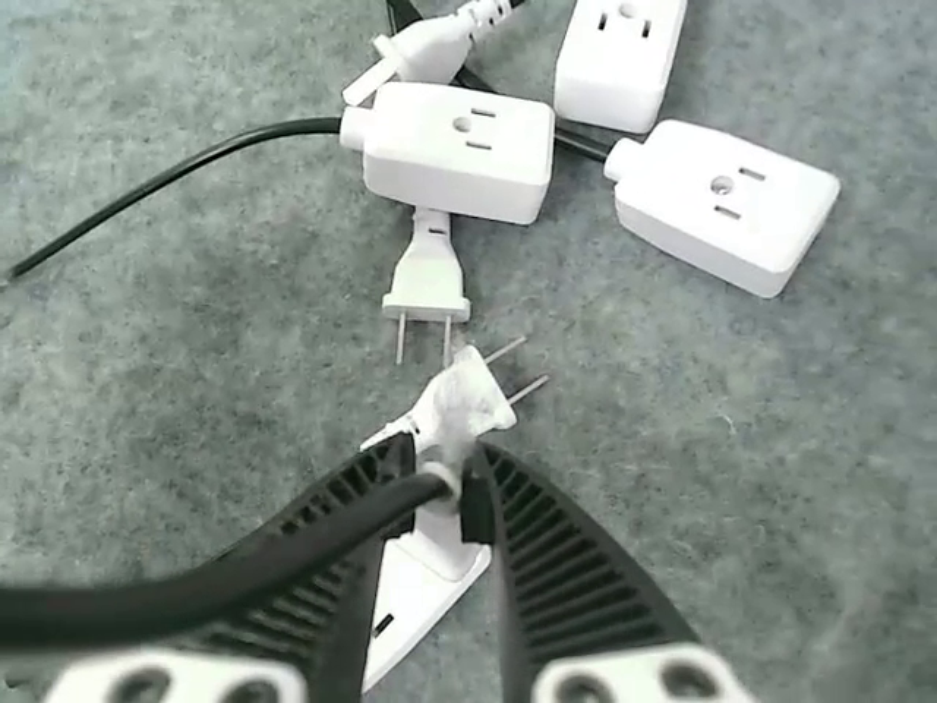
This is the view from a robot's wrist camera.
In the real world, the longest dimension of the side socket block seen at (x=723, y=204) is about 5.7 centimetres.
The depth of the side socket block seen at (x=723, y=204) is 16.7 centimetres.
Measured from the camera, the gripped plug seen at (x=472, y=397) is 16.7 centimetres away.
